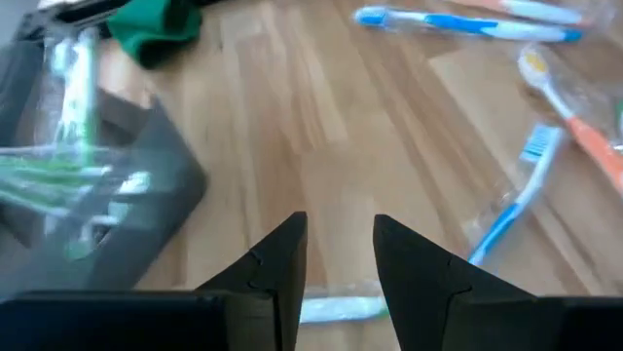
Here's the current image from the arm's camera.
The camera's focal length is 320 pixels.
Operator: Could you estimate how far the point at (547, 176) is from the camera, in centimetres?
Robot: about 20.0 cm
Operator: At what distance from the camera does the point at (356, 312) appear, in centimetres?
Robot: about 17.4 cm
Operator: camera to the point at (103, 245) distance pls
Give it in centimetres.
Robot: about 18.2 cm
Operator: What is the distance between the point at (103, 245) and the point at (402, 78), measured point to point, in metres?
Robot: about 0.247 m
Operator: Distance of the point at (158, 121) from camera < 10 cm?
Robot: nope
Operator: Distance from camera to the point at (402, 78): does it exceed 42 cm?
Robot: nope
